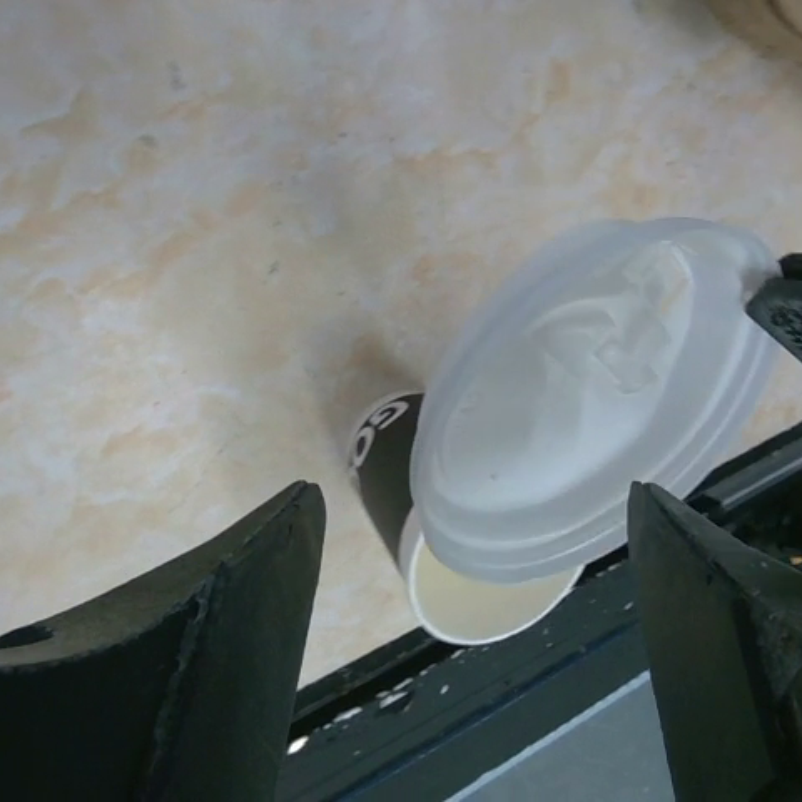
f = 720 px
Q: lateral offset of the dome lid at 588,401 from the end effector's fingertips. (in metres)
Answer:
0.026 metres right
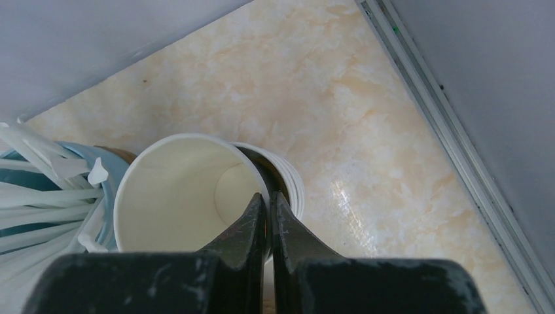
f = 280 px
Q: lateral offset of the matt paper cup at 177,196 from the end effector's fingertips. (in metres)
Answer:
0.062 metres left
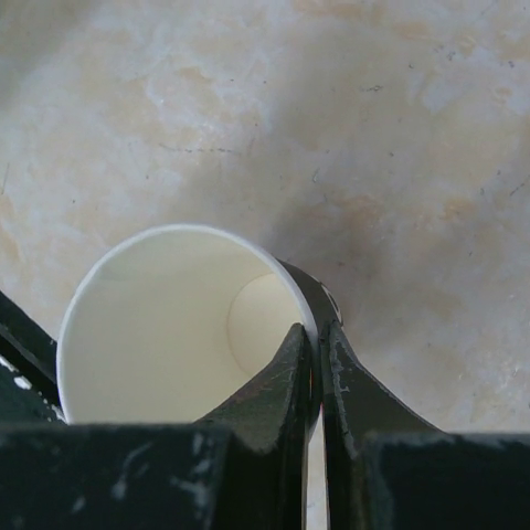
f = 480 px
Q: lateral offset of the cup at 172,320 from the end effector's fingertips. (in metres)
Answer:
0.058 metres left
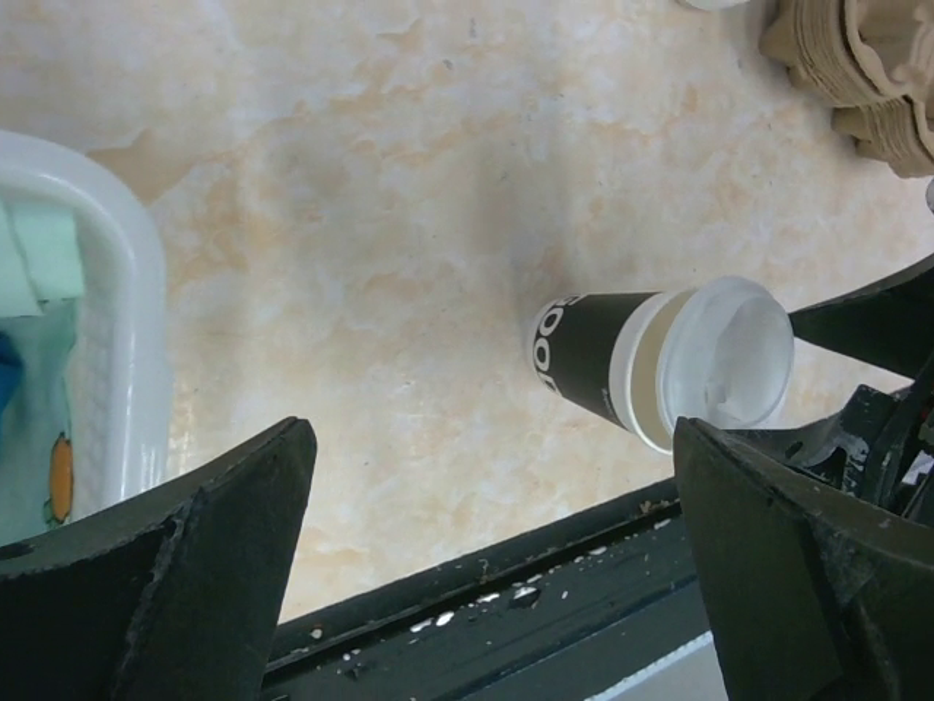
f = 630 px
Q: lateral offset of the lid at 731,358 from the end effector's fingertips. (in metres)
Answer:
0.114 metres right
